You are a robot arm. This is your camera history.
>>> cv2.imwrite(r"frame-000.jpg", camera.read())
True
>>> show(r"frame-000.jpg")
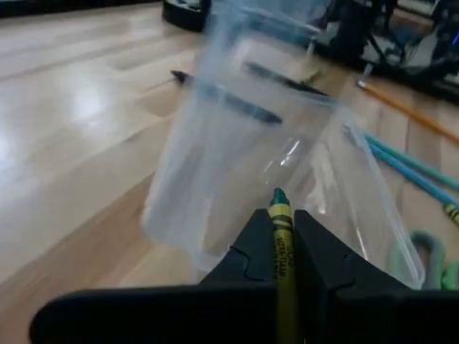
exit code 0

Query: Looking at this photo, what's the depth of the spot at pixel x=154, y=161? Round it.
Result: 25 cm
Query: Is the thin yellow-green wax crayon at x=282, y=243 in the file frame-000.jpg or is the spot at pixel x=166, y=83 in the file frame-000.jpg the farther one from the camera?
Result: The spot at pixel x=166, y=83 in the file frame-000.jpg
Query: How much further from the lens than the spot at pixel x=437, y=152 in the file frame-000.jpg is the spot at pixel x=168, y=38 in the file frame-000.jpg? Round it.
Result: 12 cm
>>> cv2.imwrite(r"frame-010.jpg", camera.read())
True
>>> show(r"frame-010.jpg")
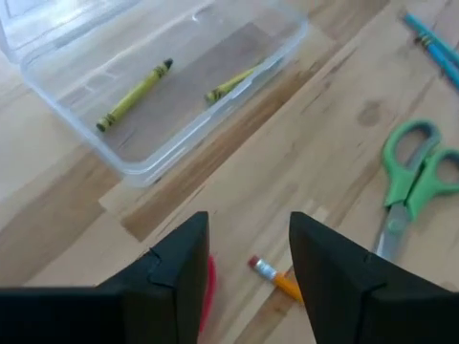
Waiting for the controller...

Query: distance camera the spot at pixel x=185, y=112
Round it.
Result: 26 cm
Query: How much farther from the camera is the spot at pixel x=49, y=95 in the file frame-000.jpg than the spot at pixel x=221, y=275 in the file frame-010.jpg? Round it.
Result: 9 cm
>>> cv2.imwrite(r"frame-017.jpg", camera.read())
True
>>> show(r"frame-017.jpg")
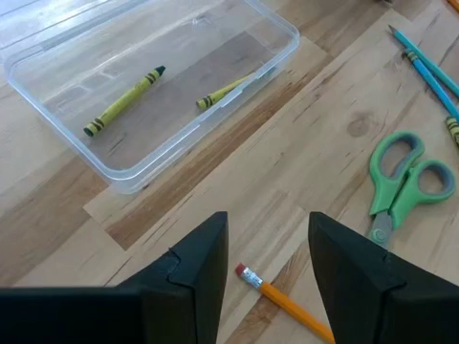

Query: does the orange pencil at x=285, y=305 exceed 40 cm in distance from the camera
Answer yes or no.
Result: No
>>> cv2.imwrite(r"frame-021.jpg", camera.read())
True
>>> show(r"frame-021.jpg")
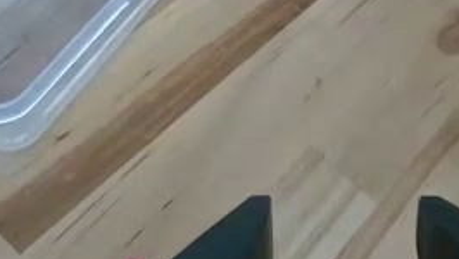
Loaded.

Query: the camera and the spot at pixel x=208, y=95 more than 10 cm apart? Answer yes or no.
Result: Yes
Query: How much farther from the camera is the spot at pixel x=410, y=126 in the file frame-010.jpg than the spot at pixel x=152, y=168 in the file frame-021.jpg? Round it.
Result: 5 cm
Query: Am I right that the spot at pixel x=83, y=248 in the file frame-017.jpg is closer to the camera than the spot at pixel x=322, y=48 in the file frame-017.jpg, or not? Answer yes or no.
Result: Yes
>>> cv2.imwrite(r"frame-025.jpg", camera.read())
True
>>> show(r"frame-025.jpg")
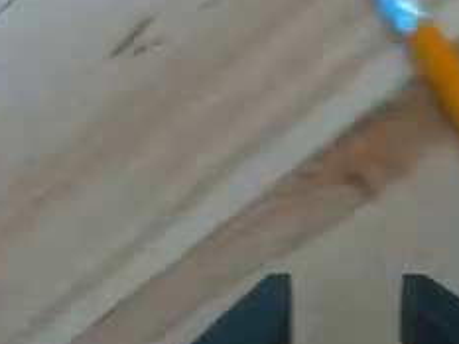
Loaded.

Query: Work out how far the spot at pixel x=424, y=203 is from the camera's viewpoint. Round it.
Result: 13 cm
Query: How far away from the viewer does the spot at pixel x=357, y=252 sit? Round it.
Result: 13 cm
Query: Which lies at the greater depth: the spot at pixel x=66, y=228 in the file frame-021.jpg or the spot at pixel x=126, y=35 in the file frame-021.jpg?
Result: The spot at pixel x=126, y=35 in the file frame-021.jpg
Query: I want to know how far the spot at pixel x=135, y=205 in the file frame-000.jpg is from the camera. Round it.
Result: 21 cm
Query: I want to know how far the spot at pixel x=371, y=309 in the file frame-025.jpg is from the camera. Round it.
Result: 12 cm
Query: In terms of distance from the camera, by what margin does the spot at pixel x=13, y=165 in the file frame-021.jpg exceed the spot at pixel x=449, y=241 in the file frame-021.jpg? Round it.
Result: 14 cm
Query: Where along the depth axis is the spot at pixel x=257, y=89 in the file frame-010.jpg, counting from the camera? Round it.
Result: 28 cm
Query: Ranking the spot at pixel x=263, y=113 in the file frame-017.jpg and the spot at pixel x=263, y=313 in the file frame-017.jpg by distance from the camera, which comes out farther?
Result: The spot at pixel x=263, y=113 in the file frame-017.jpg
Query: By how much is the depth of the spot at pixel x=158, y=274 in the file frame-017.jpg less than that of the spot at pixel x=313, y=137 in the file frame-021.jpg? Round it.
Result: 18 cm
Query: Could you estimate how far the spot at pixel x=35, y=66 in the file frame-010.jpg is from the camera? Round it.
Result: 26 cm
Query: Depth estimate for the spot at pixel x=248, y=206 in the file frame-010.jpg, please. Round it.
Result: 23 cm
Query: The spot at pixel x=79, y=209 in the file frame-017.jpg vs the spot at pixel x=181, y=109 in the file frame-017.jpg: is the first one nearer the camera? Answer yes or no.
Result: Yes
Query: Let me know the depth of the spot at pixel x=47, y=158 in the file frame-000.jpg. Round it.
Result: 23 cm
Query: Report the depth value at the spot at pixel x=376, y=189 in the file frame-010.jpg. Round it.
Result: 25 cm
